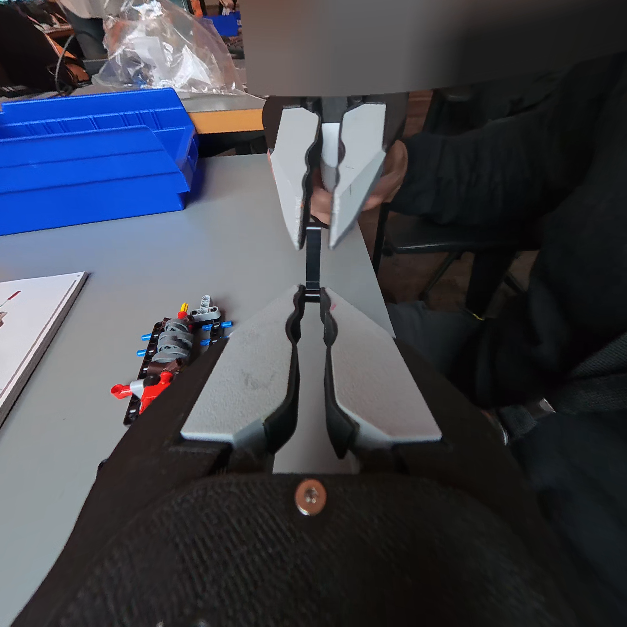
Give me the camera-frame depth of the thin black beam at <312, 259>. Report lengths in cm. 13.3
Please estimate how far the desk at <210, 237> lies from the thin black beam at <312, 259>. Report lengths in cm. 23.3
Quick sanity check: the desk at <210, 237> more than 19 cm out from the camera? Yes
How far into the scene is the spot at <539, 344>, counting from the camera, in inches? 7.0
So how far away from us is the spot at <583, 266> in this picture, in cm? 15.7
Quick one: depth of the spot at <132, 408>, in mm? 173
